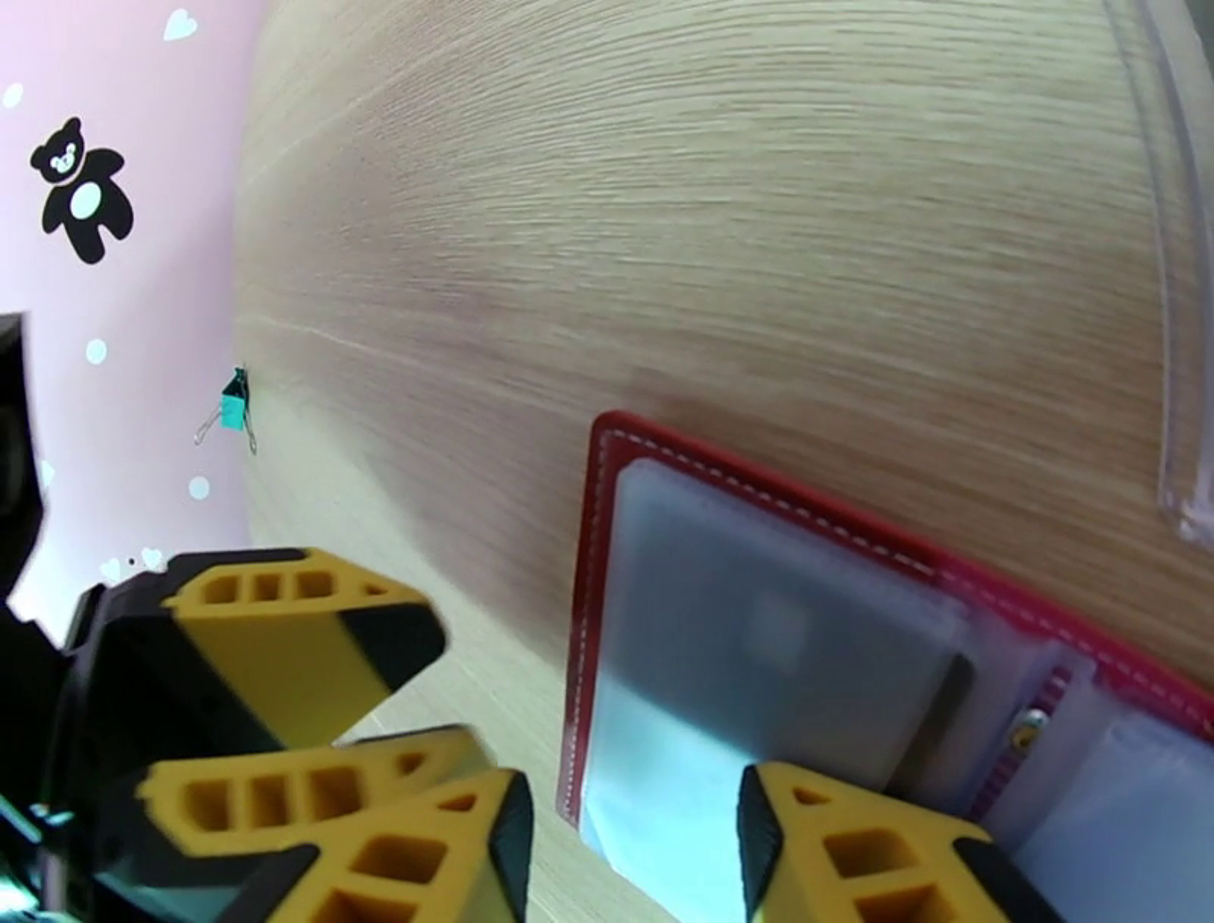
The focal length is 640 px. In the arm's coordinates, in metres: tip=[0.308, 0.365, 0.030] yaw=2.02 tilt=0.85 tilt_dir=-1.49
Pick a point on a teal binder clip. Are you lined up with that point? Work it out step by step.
Teal binder clip: pixel (229, 412)
Going straight down, the gripper lands at: (709, 751)
Error right in the picture ≈ -0.432 m
Error up in the picture ≈ 0.036 m
Picture right, in the arm's axes = (cos(yaw), sin(yaw)) = (cos(2.02), sin(2.02)) = (-0.434, 0.901)
Picture up, in the arm's axes = (-sin(yaw), cos(yaw)) = (-0.901, -0.434)
Move = error right × picture right + error up × picture up = -0.432 × (-0.434, 0.901) + 0.036 × (-0.901, -0.434) = (0.155, -0.405) m
New position = tip + move = (0.308, 0.365) + (0.155, -0.405) = (0.463, -0.040) m
Length of the move = √(0.155² + (-0.405)²) = 0.434 m
Lined up (within 0.02 m)? 0.434 ≥ 0.02, so no
